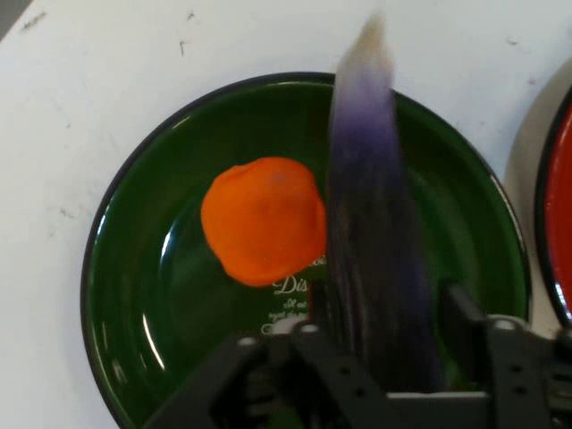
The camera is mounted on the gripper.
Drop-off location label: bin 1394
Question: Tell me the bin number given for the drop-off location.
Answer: The drop-off location is bin 1394.

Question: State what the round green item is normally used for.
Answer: Holding or serving food

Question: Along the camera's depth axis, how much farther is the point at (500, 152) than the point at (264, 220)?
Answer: 42 mm farther.

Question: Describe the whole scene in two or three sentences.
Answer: A dark green dish sits on a scuffed white surface, holding a rounded orange object and a long, dark purple object that looks like an eggplant. Part of a black gripper is visible at the bottom, close to the purple object. The edge of a red dish with a dark rim shows at the right.

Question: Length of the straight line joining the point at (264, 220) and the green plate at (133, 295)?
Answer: 96 mm or so.

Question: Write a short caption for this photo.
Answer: Gripper over a dish of toy-like food

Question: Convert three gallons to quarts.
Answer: 12 quarts

